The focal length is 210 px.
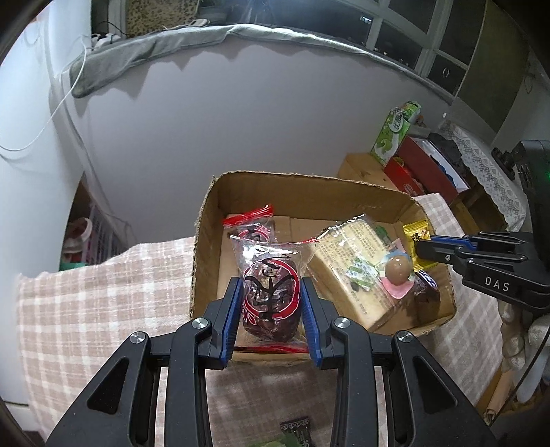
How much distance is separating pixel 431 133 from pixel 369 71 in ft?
1.78

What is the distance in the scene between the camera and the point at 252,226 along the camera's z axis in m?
0.20

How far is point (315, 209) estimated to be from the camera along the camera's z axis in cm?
24.7

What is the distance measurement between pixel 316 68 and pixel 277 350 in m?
0.63

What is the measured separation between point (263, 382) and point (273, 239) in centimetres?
14.0

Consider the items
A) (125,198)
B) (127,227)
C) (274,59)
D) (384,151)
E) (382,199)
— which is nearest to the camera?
(382,199)

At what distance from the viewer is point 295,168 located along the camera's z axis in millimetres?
774

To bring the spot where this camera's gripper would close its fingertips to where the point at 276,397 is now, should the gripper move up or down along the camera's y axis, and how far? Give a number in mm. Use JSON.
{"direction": "down", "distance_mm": 118}

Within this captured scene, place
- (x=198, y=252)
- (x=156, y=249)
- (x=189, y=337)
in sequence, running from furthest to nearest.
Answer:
(x=156, y=249) → (x=198, y=252) → (x=189, y=337)

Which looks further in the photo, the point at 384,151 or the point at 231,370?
the point at 384,151

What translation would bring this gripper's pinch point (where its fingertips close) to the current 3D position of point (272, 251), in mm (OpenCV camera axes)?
(1, -20, 9)

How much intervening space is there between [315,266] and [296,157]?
0.60 meters

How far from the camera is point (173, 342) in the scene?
63 mm

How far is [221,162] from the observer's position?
634 mm

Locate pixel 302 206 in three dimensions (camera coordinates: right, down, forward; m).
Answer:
(0.036, -0.025, 0.244)

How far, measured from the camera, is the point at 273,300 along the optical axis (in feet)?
0.38

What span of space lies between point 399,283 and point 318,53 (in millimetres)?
578

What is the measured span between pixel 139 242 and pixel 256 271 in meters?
0.86

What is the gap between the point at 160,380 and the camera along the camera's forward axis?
139mm

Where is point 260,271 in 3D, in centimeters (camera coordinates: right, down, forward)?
(-0.6, 2.6, 12.8)

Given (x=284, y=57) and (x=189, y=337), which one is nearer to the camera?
(x=189, y=337)

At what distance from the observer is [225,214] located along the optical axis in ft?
0.79

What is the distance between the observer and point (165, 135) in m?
0.49

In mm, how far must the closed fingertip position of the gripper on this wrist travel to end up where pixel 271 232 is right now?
83

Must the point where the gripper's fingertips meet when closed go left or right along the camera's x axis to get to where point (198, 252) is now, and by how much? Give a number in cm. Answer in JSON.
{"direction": "left", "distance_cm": 5.6}

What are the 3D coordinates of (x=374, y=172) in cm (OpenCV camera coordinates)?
(41.5, -22.7, 76.1)
